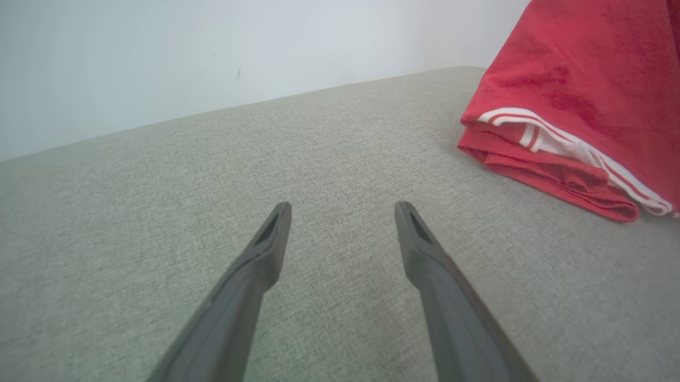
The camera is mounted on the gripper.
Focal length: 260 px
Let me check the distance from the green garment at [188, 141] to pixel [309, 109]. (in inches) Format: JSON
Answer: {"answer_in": null}
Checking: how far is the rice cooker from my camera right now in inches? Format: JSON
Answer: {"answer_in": null}
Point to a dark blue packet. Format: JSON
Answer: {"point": null}
